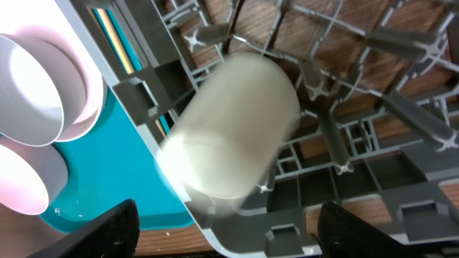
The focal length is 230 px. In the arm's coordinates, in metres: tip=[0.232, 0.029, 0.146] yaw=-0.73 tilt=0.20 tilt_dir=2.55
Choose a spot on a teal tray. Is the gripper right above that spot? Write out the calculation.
Teal tray: at (115, 175)
Going straight down, the gripper lands at: (240, 164)
Gap right in the picture ≈ -0.189 m
Gap up in the picture ≈ -0.126 m
Picture right, in the arm's axes = (cos(yaw), sin(yaw)) = (cos(-0.73), sin(-0.73)) = (0.745, -0.667)
Picture up, in the arm's axes = (-sin(yaw), cos(yaw)) = (0.667, 0.745)
Move = gap right · picture right + gap up · picture up = -0.189 · (0.745, -0.667) + (-0.126) · (0.667, 0.745) = (-0.225, 0.032) m
New position = tip + move = (0.232, 0.029) + (-0.225, 0.032) = (0.007, 0.061) m
Length of the move = √((-0.225)² + 0.032²) = 0.227 m
Lined up (within 0.02 m)? 0.227 ≥ 0.02, so no
